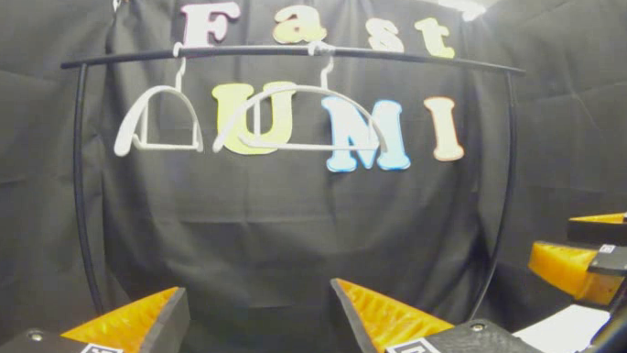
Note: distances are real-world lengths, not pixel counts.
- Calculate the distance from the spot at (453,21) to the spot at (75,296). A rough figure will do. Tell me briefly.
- The distance is about 221 cm.
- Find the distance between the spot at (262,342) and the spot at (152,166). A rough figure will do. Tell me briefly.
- Around 90 cm.
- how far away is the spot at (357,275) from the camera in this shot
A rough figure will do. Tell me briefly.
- 105 cm.
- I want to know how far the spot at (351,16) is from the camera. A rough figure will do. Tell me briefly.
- Estimated at 118 cm.
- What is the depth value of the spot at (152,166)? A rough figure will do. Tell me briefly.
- I'd estimate 99 cm.
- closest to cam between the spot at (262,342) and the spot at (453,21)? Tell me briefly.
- the spot at (262,342)
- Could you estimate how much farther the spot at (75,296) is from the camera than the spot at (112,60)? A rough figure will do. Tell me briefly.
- My estimate is 36 cm.
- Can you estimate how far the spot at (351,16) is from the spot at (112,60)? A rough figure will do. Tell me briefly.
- Estimated: 114 cm.
